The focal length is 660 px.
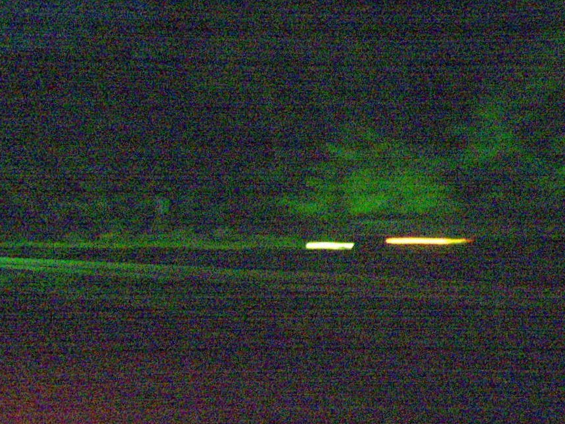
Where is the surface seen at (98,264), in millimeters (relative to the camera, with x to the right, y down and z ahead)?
(-4054, 1159, 15517)

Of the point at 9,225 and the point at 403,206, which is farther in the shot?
the point at 9,225

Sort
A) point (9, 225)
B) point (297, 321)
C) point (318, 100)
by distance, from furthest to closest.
point (9, 225) → point (318, 100) → point (297, 321)

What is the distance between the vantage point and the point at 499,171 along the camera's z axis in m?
29.4

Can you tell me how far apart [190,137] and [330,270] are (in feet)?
141

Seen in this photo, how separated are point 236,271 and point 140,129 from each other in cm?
4570

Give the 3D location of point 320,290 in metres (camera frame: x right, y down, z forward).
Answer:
(0.60, 1.18, 10.15)

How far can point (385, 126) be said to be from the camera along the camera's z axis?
37999mm

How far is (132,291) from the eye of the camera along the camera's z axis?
543 inches

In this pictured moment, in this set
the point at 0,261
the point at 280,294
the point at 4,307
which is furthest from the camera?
the point at 0,261

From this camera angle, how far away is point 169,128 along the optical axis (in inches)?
2090

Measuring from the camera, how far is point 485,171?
28.9m

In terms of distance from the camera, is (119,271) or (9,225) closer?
(119,271)

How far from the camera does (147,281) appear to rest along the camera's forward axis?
1423cm

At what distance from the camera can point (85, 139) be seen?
53406 millimetres

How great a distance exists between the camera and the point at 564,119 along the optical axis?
27.4 meters

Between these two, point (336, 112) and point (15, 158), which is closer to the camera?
point (336, 112)

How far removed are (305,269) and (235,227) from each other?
3129 centimetres

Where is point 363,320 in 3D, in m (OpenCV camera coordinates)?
(1.14, 1.48, 9.10)

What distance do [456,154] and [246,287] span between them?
24.9m

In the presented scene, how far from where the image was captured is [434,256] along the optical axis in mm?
9614

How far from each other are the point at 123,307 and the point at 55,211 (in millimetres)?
51007

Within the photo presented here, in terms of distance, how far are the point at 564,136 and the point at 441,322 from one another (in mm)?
22955
